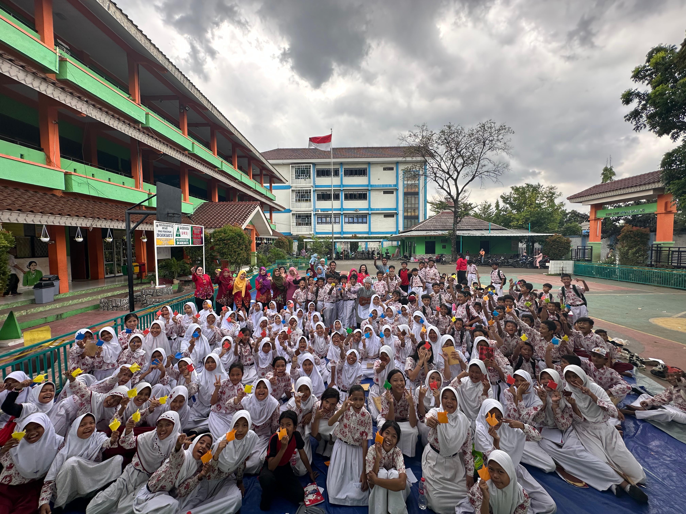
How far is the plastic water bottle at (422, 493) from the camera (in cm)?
319.3
